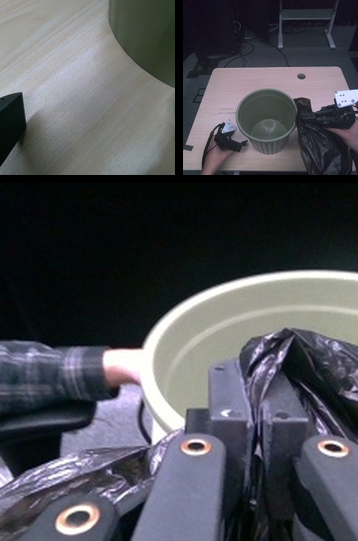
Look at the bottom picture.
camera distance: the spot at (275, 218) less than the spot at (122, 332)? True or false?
true
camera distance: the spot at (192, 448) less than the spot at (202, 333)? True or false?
true
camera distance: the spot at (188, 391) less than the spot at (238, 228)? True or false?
true
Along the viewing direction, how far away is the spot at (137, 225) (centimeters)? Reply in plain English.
About 109.8 cm.
